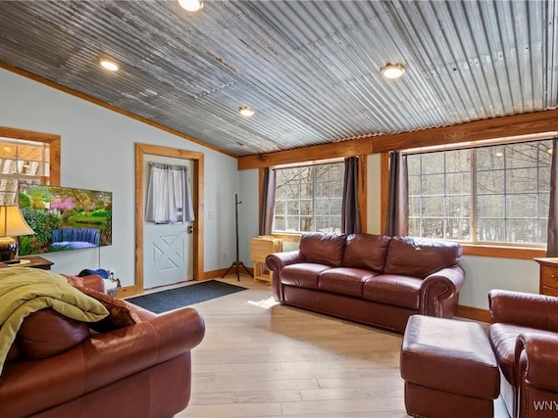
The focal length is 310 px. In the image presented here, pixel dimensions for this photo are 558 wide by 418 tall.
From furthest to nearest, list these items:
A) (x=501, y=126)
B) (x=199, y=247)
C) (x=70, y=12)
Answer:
(x=199, y=247) → (x=501, y=126) → (x=70, y=12)

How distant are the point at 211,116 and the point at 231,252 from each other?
2648 mm

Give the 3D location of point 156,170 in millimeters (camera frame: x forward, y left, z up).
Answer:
(4684, 1885, 589)

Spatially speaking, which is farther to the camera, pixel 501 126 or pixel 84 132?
pixel 84 132

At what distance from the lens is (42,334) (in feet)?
4.10

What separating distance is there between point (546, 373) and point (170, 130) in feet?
16.0

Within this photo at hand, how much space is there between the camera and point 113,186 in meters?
4.18

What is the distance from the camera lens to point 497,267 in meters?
3.30

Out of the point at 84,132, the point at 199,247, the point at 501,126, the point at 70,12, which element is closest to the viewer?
the point at 70,12

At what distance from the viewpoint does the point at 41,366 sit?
1.21 m

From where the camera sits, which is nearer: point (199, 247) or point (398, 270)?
point (398, 270)

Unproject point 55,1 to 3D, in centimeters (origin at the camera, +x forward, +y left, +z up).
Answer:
(232, 170, 158)

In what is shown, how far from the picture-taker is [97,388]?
54.3 inches

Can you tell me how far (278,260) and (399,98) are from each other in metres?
2.36

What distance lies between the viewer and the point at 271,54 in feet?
8.57

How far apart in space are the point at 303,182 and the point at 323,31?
2.98 meters

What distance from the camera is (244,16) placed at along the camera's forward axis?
87.3 inches

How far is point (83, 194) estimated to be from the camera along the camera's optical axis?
148 inches

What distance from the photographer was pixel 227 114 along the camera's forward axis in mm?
3979

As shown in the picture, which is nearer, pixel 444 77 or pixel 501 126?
pixel 444 77

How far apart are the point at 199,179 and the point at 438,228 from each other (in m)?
3.70

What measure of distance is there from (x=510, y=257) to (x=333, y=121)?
2.46 m

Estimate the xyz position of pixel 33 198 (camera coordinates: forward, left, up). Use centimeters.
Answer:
(331, 266, 12)
